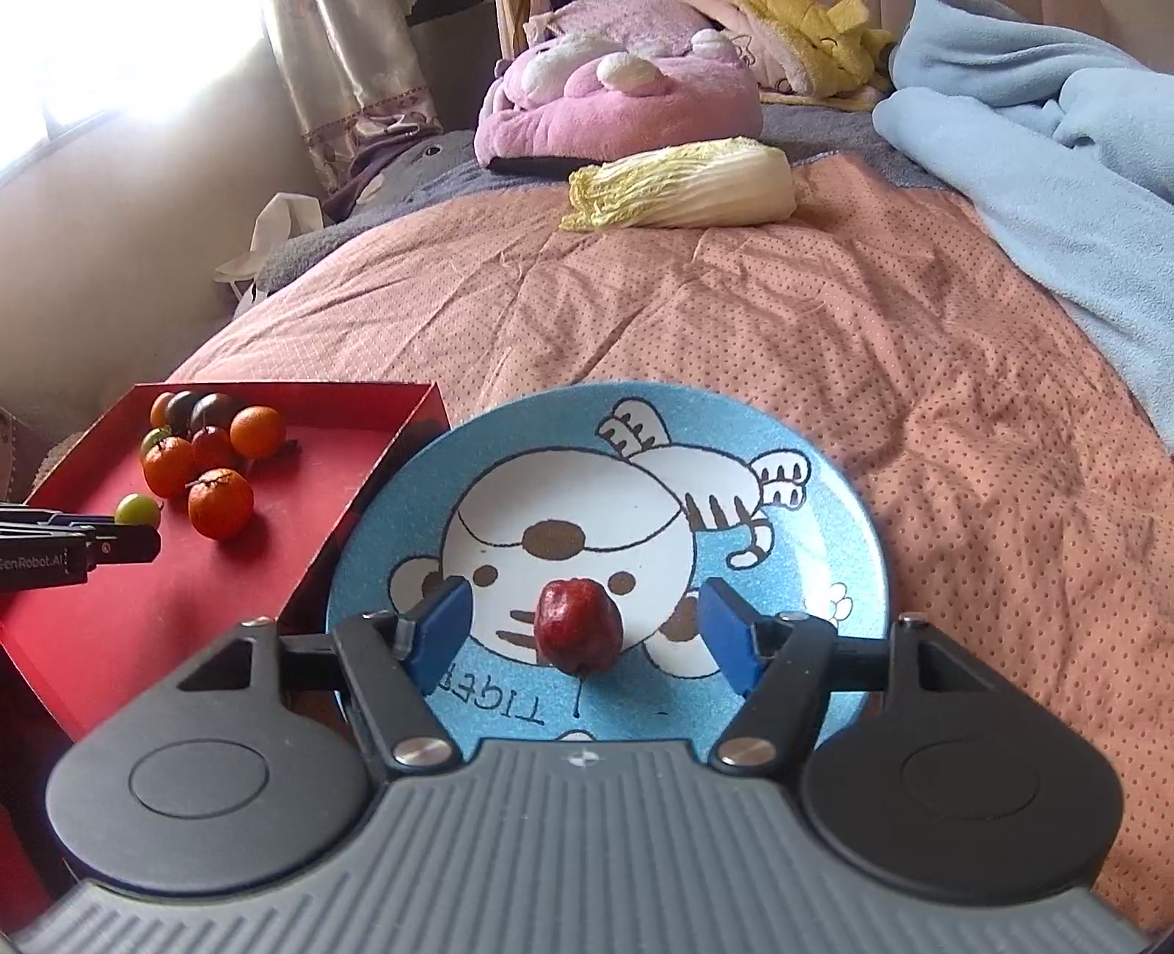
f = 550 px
(1) The green fruit at (136, 511) or the red fruit at (577, 621): which one is farther away from the camera?
Solution: the green fruit
(2) Which is closest to the camera between the blue cartoon plate at (650, 492) and the orange at (258, 428)?
Solution: the blue cartoon plate
(3) will need to grip the red fruit at (577, 621), how wide is it
Solution: 1.2 inches
